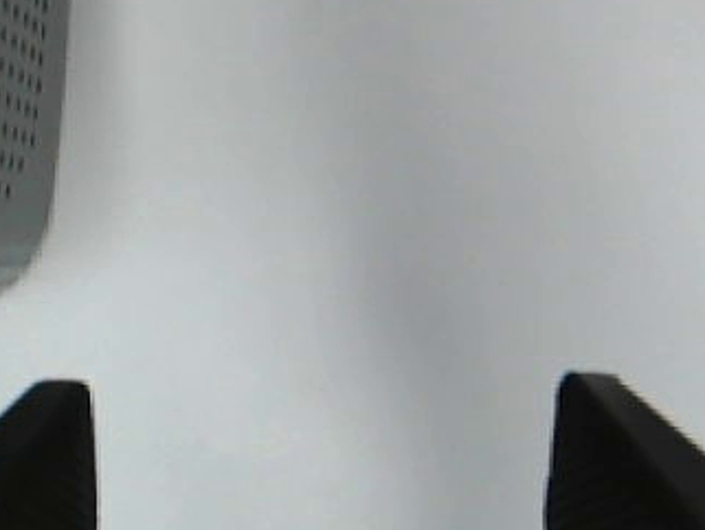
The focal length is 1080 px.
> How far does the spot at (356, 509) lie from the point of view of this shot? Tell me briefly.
From the viewpoint of this photo, the spot at (356, 509) is 16.5 inches away.
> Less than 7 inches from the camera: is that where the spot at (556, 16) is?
no
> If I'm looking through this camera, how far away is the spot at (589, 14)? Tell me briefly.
In this image, the depth of the spot at (589, 14) is roughly 16.5 inches.
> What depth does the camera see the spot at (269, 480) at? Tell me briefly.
The depth of the spot at (269, 480) is 16.5 inches.
